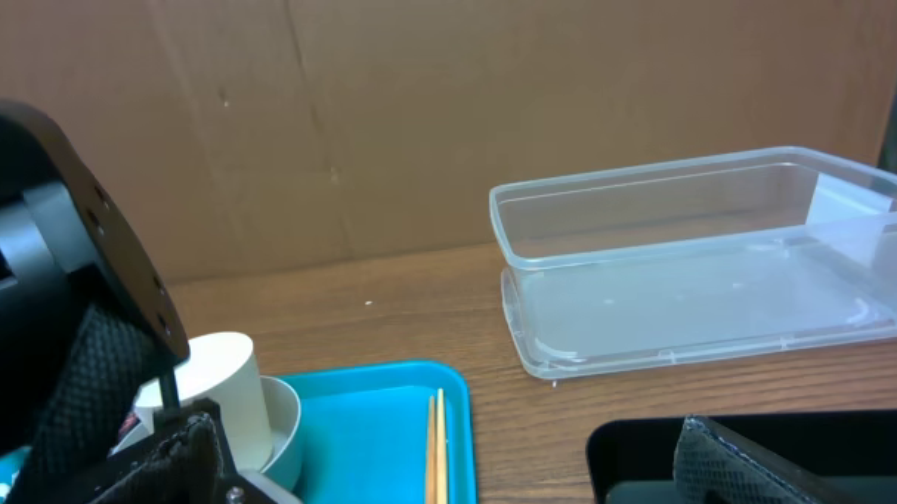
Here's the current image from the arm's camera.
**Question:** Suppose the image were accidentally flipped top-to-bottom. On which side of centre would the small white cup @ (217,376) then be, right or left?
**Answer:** left

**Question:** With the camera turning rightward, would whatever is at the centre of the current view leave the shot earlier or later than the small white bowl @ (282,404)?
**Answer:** later

